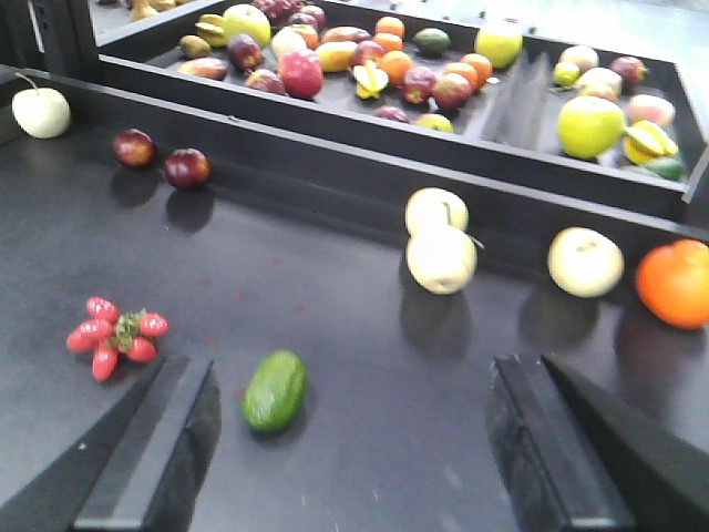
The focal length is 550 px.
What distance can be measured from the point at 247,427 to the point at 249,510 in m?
0.079

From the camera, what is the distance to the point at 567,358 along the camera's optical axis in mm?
610

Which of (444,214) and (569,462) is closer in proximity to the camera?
(569,462)

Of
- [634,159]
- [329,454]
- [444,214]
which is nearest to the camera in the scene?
[329,454]

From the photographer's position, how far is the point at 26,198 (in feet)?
2.566

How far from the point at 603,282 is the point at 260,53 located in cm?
89.8

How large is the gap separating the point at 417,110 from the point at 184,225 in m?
0.599

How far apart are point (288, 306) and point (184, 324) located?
118 millimetres

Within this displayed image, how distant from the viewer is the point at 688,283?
2.071ft

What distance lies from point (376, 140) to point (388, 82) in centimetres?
34.1

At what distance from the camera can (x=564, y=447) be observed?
0.302 ft

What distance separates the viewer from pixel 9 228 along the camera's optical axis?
722 millimetres

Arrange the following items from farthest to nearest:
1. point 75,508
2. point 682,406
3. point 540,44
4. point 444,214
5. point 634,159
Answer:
point 540,44 > point 634,159 > point 444,214 > point 682,406 > point 75,508

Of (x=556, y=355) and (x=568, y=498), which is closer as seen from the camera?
(x=568, y=498)

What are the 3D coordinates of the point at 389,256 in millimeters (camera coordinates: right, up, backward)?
(48, -12, -744)

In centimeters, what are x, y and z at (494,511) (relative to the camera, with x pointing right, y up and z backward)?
(11.7, -22.0, -45.9)

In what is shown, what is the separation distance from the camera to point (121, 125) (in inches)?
37.74

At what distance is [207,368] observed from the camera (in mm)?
113

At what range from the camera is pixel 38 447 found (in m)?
0.474

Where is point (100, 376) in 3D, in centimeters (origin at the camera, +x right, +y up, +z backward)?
(-24.1, -12.2, -52.2)

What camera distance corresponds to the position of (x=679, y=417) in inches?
21.98

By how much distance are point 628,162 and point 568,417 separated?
3.490 ft
